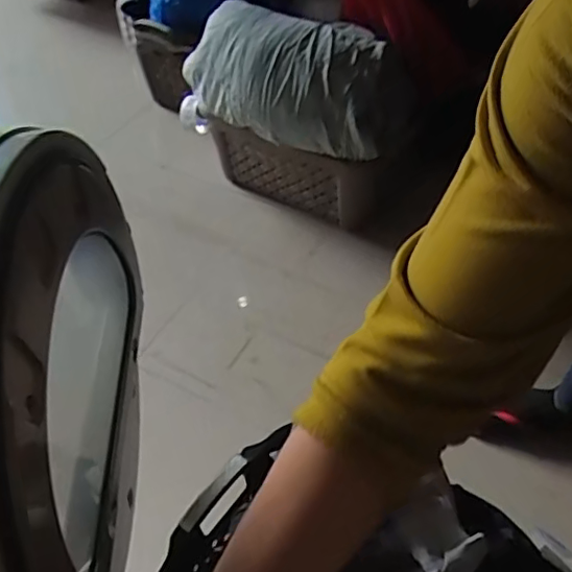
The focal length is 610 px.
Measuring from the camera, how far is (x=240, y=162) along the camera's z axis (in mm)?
1657

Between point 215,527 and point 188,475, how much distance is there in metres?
0.36

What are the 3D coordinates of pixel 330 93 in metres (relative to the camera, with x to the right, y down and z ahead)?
(0.094, -0.409, 1.284)

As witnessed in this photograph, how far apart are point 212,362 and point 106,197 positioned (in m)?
0.77

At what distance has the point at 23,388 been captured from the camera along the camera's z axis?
426 millimetres

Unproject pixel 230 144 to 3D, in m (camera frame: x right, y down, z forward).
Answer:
(-0.148, -0.376, 1.609)

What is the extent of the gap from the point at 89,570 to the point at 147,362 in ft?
2.72

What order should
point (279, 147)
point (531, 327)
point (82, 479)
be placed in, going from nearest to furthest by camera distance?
point (531, 327), point (82, 479), point (279, 147)

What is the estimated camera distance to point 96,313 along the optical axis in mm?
791

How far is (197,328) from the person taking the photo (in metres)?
1.48

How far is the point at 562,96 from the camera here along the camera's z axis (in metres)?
0.23

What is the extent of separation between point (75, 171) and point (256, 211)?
1.14 meters

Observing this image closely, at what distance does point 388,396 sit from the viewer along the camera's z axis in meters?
0.32

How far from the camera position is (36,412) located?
1.405 ft

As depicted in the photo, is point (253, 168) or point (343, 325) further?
point (253, 168)

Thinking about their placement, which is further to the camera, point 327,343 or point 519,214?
point 327,343

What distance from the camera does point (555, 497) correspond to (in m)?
1.32

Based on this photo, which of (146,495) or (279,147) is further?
(279,147)

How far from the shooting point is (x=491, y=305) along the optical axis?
28.3 cm

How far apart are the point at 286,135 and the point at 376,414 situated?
1.15m

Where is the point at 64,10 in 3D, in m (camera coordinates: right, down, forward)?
(-0.914, -1.134, 2.504)

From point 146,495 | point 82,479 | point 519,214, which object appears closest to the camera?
point 519,214

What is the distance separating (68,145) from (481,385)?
44.0cm
